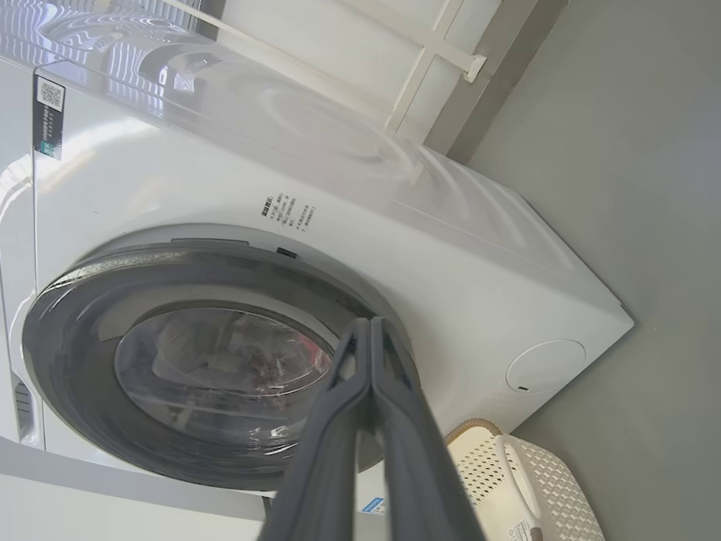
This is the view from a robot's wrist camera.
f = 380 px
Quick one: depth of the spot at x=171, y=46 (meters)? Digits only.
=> 0.462
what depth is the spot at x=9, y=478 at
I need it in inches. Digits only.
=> 49.7
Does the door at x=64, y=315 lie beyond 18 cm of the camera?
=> yes
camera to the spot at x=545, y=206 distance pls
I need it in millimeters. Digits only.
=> 709
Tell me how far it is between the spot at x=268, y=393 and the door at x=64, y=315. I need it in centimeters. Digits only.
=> 29.3
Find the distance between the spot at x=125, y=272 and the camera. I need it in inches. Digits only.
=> 13.1
